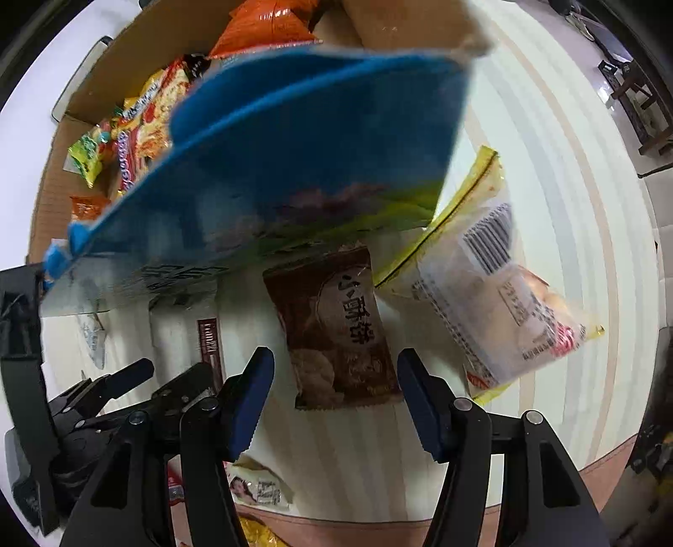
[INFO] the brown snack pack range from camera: 148 mm
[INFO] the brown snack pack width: 60 mm
